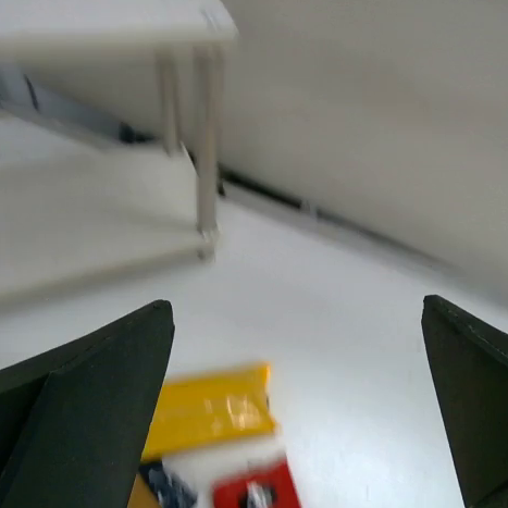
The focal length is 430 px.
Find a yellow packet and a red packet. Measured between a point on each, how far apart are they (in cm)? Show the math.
Yellow packet: pixel (202, 410), depth ≈ 46.6 cm
Red packet: pixel (264, 487), depth ≈ 43.0 cm
Gap across the image ≈ 9.6 cm
Depth gap = 46.6 - 43.0 = 3.6 cm
Distance = √(gap across the image² + depth gap²) = √(9.6² + 3.6²) = 10.3 cm
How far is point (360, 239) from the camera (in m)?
0.696
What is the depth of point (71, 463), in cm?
8.7
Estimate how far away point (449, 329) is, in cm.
11.8
